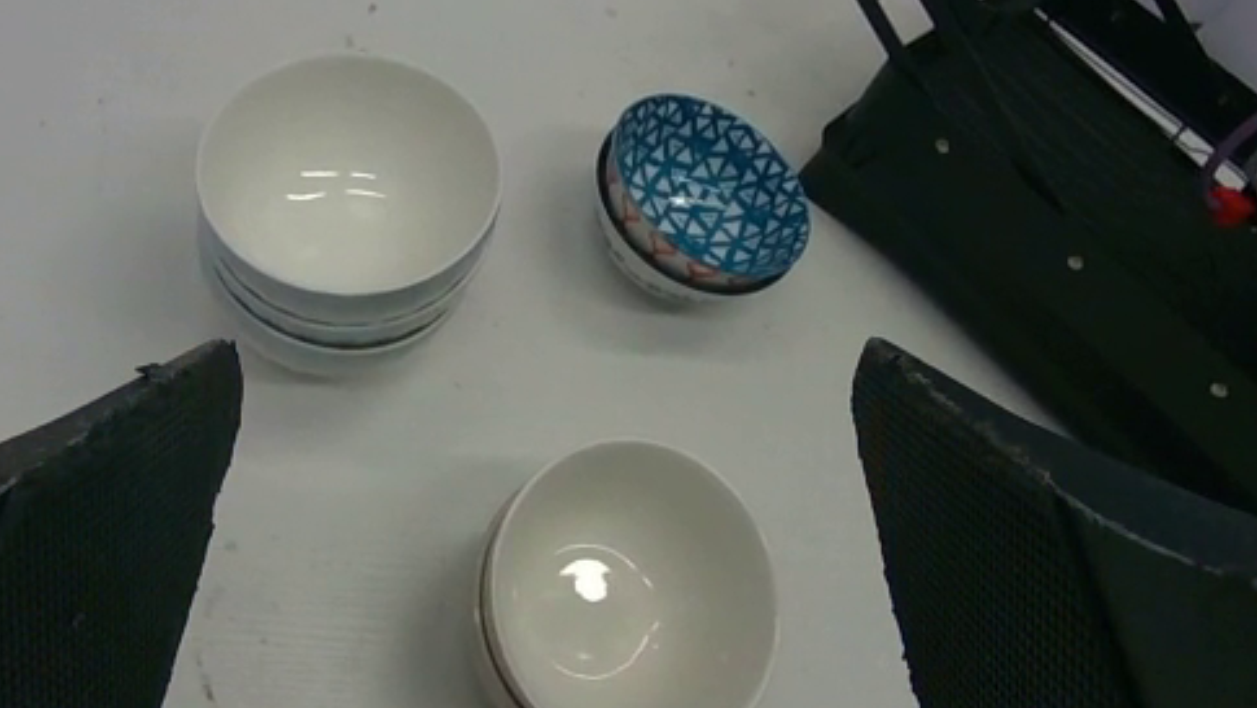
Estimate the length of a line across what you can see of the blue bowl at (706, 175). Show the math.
True size ≈ 11.9 cm
Edges: (633, 106), (793, 265)
Size in pixels = √((793 − 633)² + (265 − 106)²) = 226 px
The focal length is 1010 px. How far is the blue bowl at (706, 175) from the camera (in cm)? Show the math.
Distance from the camera = focal length × true size / size in pixels = 1010 × 11.9 / 226 = 53.2 cm
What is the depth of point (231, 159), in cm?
39.7
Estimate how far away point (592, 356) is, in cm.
52.3
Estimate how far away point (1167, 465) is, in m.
0.572
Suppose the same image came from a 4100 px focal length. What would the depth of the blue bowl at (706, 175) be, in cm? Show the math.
Distance from the camera = focal length × true size / size in pixels = 4100 × 11.9 / 226 = 215.9 cm
